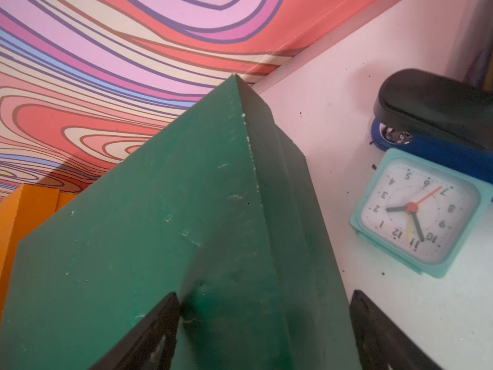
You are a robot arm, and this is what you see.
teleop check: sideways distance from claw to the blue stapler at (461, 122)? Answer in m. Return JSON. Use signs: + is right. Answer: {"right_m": 0.104}
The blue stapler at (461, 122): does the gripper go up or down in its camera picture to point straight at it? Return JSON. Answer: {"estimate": "up"}
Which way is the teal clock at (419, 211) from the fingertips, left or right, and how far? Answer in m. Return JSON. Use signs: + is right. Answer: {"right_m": 0.096}
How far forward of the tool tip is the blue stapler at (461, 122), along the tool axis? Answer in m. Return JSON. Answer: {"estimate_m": 0.053}
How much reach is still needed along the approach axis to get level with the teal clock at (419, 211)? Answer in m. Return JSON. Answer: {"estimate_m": 0.050}
